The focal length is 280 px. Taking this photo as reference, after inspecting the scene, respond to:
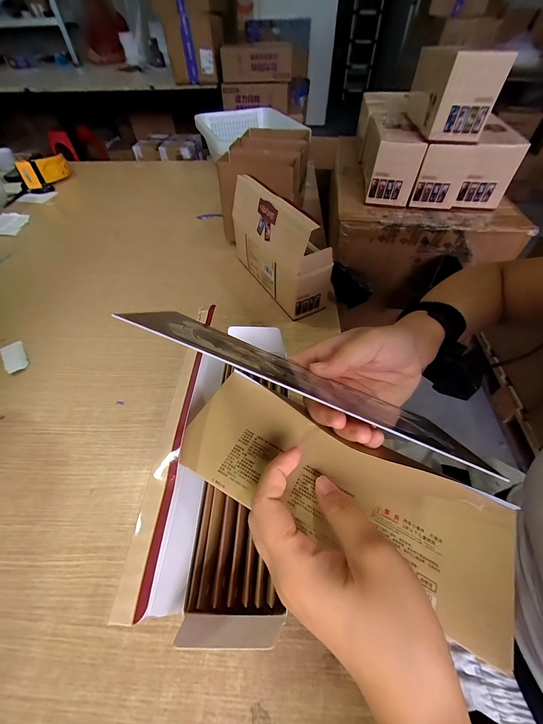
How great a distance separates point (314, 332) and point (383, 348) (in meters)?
0.26

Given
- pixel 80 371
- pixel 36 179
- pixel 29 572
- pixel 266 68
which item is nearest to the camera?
pixel 29 572

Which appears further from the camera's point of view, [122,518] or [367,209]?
[367,209]

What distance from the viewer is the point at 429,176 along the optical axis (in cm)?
43.7

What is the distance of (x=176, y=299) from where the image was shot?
0.51 m

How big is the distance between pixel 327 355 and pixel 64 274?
2.048 feet

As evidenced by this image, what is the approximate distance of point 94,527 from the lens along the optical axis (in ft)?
0.94

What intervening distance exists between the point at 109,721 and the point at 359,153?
903mm

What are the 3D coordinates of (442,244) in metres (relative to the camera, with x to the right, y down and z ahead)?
(0.282, -0.194, 0.454)

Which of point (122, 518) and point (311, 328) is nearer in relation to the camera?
point (122, 518)

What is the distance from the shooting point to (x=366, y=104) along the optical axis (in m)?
0.60

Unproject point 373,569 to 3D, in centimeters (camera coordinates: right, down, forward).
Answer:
(4.8, 9.7, 12.9)

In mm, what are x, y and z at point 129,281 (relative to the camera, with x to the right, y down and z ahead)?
(-282, -160, 547)

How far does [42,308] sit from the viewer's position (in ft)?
1.67

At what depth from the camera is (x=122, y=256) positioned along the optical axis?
0.59 meters

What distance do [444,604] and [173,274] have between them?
1.932 ft

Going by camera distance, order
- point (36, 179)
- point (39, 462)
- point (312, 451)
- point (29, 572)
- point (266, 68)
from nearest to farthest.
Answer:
point (312, 451) < point (29, 572) < point (39, 462) < point (36, 179) < point (266, 68)

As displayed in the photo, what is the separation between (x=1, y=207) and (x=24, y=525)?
2.900 ft

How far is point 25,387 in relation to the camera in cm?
39.4

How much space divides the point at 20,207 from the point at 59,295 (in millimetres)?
497

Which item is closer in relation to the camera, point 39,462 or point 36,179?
point 39,462

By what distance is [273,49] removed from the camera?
1.67 meters

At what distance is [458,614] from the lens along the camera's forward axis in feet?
0.47
